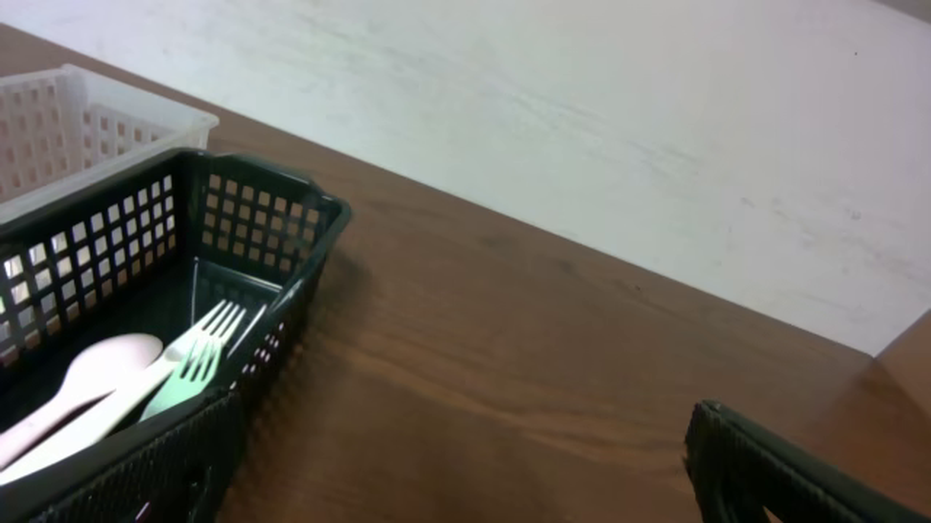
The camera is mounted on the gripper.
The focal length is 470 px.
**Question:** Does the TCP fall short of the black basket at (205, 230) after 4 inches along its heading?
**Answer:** yes

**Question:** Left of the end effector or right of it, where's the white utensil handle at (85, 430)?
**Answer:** left

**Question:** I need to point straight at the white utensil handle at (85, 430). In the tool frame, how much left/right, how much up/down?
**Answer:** left by 0.18 meters / down by 0.09 meters

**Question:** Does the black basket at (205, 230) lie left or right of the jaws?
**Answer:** left

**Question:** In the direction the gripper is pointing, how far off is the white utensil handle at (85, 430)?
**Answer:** 0.09 meters

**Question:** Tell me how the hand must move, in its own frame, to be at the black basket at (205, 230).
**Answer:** left by 0.18 meters / down by 0.05 meters / forward by 0.24 meters

